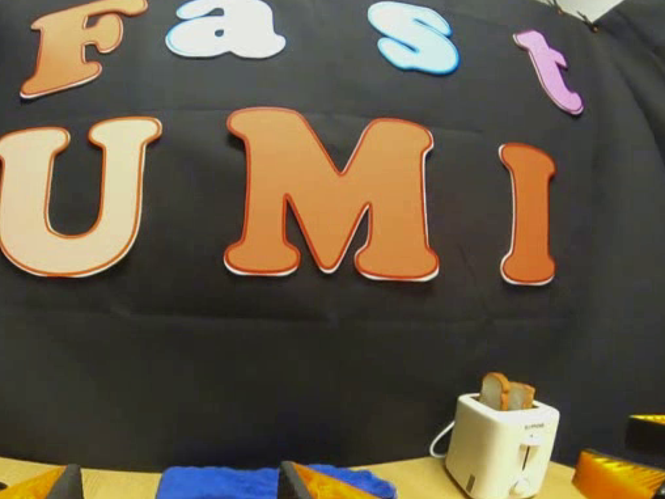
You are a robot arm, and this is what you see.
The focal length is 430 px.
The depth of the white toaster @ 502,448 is 19.9 in.
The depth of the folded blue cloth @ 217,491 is 17.7 in.
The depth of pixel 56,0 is 25.8 in.
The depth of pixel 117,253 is 22.0 in.
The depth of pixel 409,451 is 27.8 in.
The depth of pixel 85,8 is 26.5 in.
